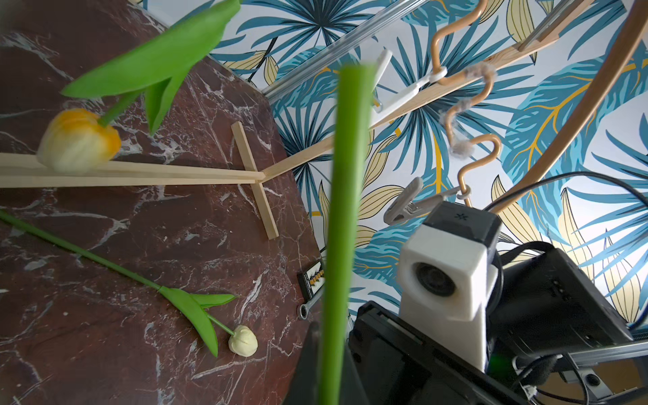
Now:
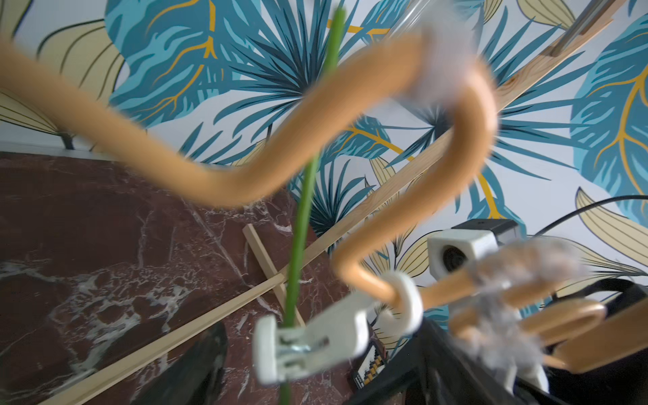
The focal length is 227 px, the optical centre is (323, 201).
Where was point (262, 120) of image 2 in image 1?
[269, 29]
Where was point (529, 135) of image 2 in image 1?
[480, 127]
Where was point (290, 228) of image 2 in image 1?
[269, 146]
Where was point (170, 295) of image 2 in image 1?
[168, 145]
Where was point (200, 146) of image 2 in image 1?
hidden
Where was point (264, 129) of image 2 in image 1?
[268, 39]
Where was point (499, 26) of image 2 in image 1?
[487, 32]
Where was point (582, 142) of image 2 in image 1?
[510, 143]
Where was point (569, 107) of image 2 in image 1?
[511, 114]
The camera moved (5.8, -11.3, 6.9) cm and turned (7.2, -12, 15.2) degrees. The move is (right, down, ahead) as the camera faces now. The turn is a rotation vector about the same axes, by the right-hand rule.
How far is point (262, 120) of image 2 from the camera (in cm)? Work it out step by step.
Same point in image 1: (269, 29)
Lens distortion: small, but non-square pixels can throw off triangulation
Depth ≈ 61.4 cm
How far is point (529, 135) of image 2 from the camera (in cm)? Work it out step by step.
Same point in image 1: (480, 127)
Lens distortion: small
Corrected for the turn = (480, 127) rotated by (-7.2, 12, -15.2) degrees = (526, 98)
Shift in y = 98 - 135 = -37 px
Pixels from centre = 98 - 201 = -103 px
Depth = (focal length × move down - pixels from centre × move ahead) / shift = (227 × (-11.3) - (-103) × 6.9) / (-37) = (-2565.1 - (-710.7)) / (-37) = -1854.4 / (-37) = 50.1 cm
